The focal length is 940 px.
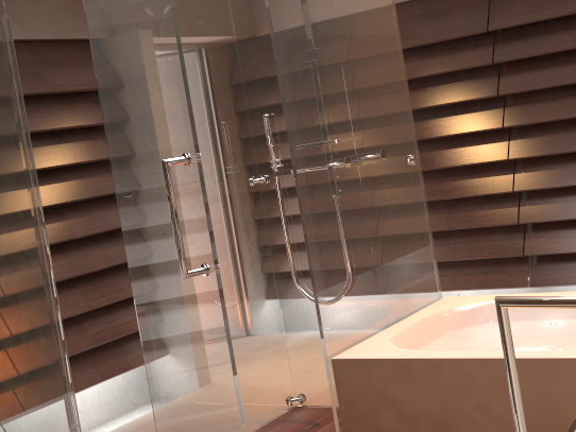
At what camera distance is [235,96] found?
4.46 meters

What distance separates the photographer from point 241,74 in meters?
4.50

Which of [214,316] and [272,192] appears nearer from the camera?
[214,316]

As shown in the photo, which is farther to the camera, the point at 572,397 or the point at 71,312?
the point at 71,312

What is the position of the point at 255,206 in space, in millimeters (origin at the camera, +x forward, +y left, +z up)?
(4517, 152, 47)

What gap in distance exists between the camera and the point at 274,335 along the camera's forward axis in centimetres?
455

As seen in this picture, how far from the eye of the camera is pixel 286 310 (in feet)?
15.0

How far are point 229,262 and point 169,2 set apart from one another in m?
1.59

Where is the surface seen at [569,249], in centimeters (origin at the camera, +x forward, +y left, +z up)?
(526, -159, -20)

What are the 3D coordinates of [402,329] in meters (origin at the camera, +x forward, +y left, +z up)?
(3.61, -0.44, -0.43)

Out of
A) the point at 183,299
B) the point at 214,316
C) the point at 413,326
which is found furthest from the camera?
the point at 413,326

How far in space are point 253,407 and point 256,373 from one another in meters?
0.15

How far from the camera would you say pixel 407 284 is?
12.6 ft

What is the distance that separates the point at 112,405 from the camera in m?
5.30

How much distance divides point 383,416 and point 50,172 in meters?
2.47

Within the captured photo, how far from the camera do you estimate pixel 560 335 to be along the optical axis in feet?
11.2

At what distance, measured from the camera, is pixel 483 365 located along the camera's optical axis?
3.00 metres

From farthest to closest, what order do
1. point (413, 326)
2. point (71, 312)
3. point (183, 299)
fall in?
point (71, 312) → point (413, 326) → point (183, 299)

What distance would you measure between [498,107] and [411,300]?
6.52ft

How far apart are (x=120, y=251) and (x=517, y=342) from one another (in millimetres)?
2512

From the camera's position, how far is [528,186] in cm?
535

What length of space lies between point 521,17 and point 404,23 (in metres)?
0.80
